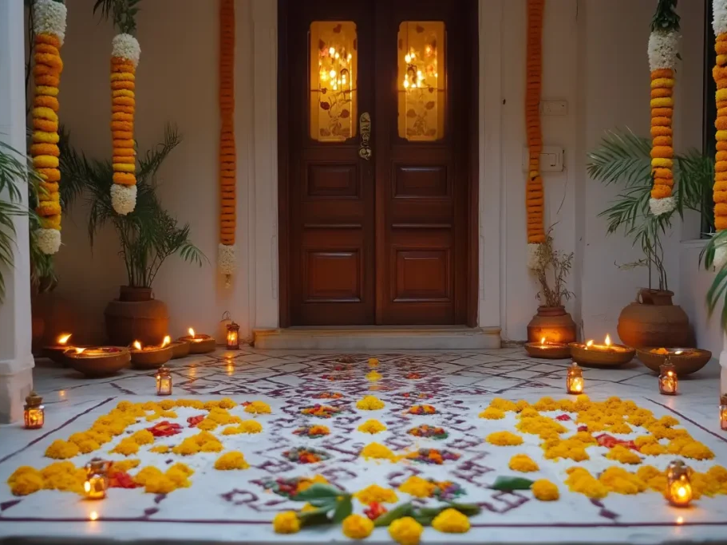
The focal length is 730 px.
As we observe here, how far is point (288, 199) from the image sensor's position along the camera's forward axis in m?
5.82

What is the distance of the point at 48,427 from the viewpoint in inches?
124

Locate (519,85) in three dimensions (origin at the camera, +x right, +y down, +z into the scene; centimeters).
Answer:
(122, -145, 561)

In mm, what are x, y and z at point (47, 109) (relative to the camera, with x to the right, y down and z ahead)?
(-1572, -810, 3638)

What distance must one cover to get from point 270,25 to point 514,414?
3.67 metres

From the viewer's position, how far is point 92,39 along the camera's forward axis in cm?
553

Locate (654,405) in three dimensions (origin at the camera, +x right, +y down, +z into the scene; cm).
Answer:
(143, 65, 352)

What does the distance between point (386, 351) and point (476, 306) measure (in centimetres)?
86

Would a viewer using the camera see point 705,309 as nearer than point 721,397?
No

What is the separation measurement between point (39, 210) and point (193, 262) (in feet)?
6.66

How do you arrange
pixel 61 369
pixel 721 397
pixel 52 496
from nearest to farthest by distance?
pixel 52 496, pixel 721 397, pixel 61 369

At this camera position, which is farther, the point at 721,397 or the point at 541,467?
the point at 721,397

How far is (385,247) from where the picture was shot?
591 centimetres

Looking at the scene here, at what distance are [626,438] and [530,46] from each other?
3.54 metres

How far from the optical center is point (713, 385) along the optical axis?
4.01 metres

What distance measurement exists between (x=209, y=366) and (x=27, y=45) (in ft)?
9.06

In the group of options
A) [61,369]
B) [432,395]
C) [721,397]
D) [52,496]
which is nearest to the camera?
[52,496]

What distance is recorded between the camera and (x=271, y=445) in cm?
285

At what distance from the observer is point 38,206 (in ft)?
11.8

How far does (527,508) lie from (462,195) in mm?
3991

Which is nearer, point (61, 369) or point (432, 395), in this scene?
point (432, 395)

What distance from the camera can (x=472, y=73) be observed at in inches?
226

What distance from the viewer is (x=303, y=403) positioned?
11.9 ft
